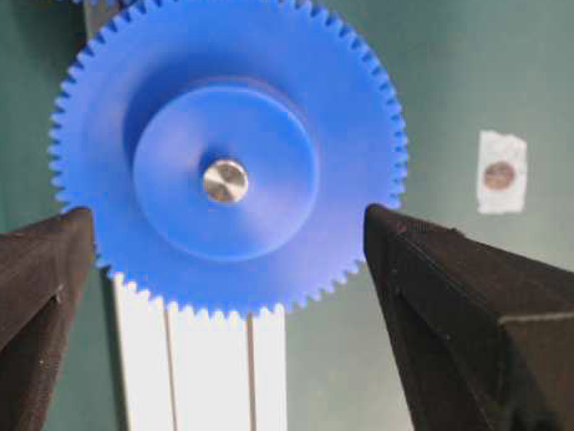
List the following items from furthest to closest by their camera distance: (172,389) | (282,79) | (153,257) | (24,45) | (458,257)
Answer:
(172,389) → (24,45) → (153,257) → (282,79) → (458,257)

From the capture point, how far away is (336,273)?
0.223 meters

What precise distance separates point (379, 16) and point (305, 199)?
0.096 m

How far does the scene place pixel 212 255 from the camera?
217mm

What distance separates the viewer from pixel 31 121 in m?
0.287

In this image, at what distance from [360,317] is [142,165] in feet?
0.486

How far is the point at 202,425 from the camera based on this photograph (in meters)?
0.317

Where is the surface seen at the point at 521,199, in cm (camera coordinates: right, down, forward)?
(8.9, -0.6, 30.5)

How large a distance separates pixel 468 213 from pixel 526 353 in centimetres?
22.0

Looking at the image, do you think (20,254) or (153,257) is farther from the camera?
(153,257)

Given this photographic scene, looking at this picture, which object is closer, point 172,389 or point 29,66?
point 29,66

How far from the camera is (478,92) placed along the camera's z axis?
28.8 centimetres

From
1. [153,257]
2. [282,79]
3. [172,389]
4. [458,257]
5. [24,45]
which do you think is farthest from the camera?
[172,389]

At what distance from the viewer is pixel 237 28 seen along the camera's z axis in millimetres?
193

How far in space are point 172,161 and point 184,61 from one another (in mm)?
26

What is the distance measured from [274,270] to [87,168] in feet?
0.192

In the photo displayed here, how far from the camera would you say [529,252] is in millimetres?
315

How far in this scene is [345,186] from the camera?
0.696 ft

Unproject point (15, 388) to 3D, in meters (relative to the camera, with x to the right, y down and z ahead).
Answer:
(-0.045, 0.029, 0.131)

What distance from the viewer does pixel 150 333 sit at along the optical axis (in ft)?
0.982

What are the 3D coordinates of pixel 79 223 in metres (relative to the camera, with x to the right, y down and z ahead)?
(-0.041, 0.002, 0.154)

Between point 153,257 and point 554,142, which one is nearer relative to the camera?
point 153,257

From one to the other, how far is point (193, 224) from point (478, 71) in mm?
130
